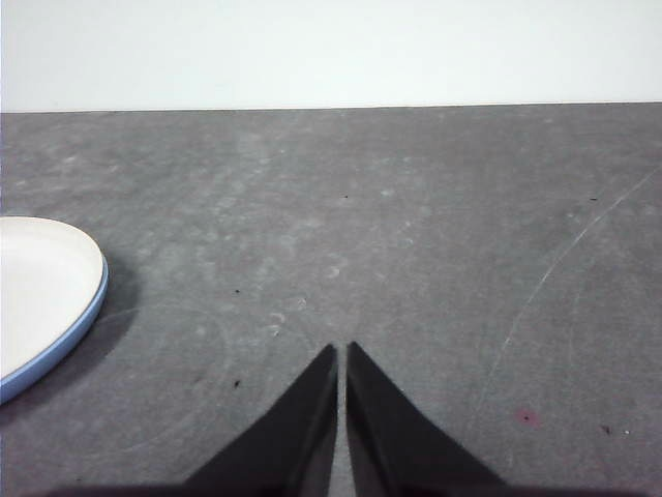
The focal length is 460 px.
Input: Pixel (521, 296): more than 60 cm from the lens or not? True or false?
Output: False
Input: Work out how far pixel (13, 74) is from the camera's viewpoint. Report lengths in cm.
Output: 74.7 cm
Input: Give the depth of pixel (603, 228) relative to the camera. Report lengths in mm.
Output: 384 mm
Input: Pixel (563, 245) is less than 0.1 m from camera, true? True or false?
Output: False
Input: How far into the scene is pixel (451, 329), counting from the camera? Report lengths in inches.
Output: 11.7 in
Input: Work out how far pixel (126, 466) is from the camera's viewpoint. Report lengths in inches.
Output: 9.1 in
